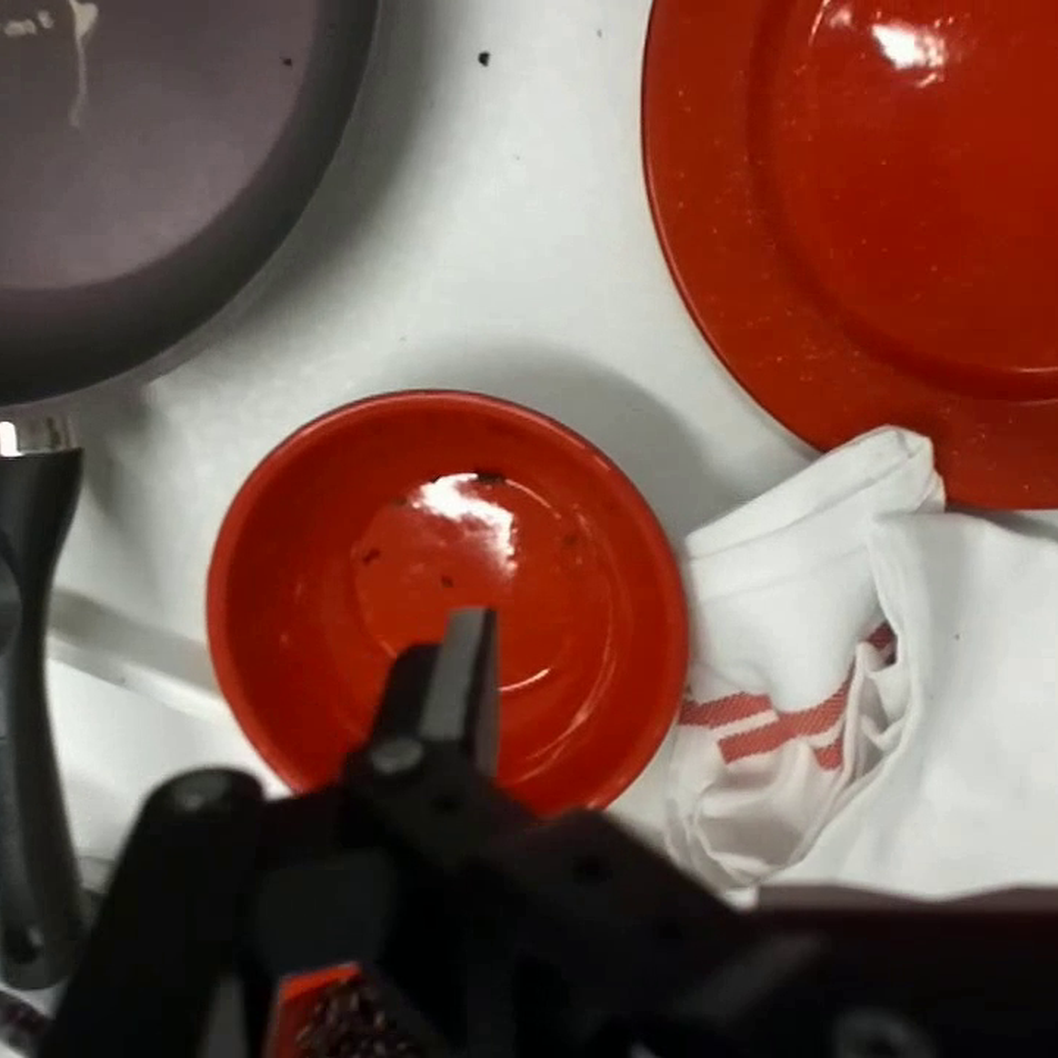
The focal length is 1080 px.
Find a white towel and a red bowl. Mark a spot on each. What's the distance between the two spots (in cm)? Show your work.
White towel: at (882, 766), depth ~ 34.4 cm
Red bowl: at (431, 504), depth ~ 40.3 cm
Gap in the image plane ~ 17.4 cm
Depth gap = 40.3 - 34.4 = 5.9 cm
Straight-line distance = sqrt(gap in the image plane**2 + depth gap**2) = sqrt(17.4**2 + 5.9**2) = 18.4 cm
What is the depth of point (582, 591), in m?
0.400
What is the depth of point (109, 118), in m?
0.384
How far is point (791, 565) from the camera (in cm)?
34.8
